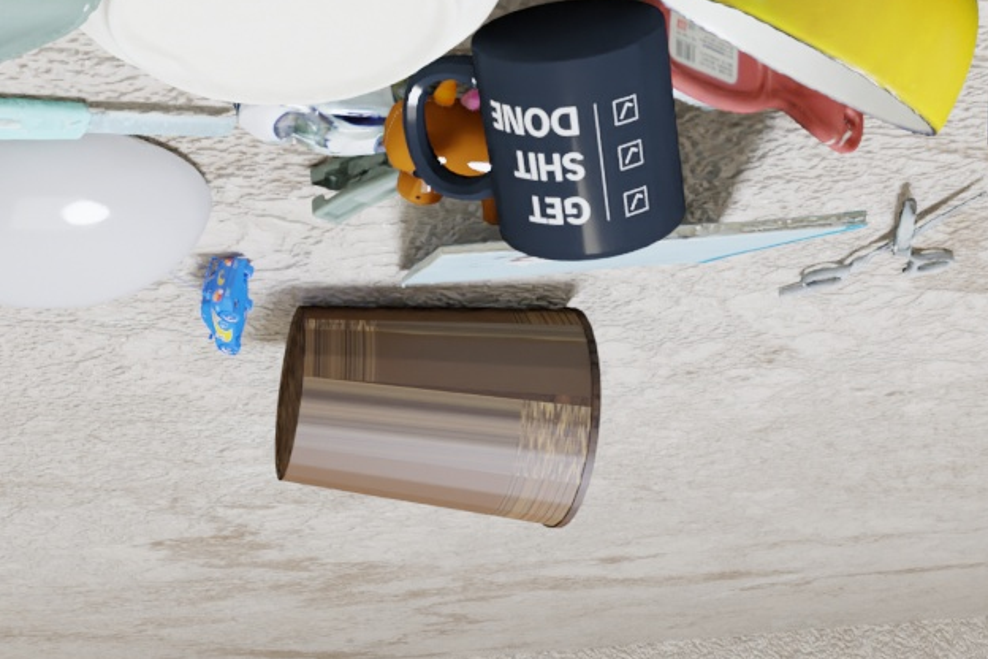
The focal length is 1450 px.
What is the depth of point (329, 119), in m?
0.604
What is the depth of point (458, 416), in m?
0.793
